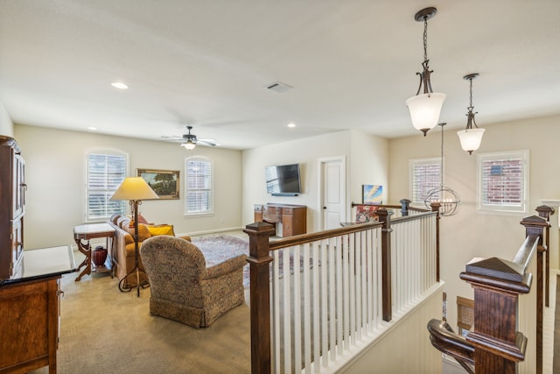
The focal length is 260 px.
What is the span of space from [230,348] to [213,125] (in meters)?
4.13

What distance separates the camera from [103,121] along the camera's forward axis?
488cm

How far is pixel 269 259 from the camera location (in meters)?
1.51

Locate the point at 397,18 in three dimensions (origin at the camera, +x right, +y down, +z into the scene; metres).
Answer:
(0.88, -1.26, 1.94)

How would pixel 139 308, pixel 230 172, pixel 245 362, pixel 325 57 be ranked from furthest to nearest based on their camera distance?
pixel 230 172 > pixel 139 308 > pixel 325 57 > pixel 245 362

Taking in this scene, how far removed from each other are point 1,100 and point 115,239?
2534mm

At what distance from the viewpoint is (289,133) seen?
6086mm

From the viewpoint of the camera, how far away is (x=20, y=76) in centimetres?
295

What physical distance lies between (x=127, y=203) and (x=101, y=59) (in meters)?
4.66

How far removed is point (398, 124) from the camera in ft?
17.2

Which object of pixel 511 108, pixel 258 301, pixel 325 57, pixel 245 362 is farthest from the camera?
pixel 511 108

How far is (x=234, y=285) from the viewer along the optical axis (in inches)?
116

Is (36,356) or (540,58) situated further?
(540,58)

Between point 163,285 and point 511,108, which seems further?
point 511,108

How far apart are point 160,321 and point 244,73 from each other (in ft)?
9.18

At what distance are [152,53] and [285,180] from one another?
488cm

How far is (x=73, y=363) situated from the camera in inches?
82.0

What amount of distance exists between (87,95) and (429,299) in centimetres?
523

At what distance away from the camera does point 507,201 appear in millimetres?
4926

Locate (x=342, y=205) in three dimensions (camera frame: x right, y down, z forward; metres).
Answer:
(1.41, 0.41, 5.84)

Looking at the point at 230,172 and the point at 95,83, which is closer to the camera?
the point at 95,83

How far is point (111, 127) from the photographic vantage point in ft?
17.6

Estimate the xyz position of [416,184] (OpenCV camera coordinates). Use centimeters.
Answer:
(329, -6, 624)
